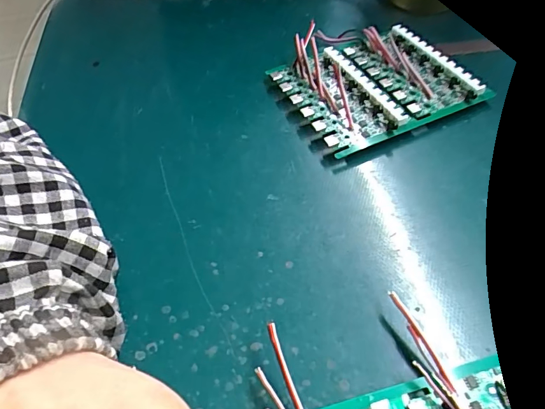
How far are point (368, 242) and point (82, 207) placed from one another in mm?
157

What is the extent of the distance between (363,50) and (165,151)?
0.168 meters

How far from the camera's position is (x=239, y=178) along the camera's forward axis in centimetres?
26.1

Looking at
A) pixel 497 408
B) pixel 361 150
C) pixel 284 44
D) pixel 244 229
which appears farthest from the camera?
pixel 284 44

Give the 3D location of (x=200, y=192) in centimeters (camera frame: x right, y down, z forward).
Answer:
(-4.4, -0.7, 25.6)

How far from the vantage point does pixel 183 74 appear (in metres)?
0.341

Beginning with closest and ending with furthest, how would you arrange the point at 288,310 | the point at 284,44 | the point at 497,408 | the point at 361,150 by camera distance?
the point at 497,408 → the point at 288,310 → the point at 361,150 → the point at 284,44

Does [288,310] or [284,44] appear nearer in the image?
[288,310]

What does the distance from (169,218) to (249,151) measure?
6.9 cm

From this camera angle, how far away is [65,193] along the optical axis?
22.3cm

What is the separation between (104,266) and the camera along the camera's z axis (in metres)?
0.191

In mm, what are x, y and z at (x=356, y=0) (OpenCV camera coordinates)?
(76, -184, 376)

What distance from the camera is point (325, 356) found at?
7.50 inches

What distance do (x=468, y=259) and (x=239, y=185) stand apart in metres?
0.135

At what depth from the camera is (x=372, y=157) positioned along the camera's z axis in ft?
0.873

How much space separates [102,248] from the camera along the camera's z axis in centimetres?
19.2

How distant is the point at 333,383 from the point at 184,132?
7.37 inches

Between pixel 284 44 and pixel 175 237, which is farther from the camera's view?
pixel 284 44

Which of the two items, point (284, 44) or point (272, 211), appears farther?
point (284, 44)

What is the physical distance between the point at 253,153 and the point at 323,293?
108 millimetres

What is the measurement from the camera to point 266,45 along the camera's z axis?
364mm

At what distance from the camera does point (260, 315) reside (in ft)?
0.672

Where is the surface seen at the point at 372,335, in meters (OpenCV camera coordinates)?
(0.047, 0.062, 0.197)
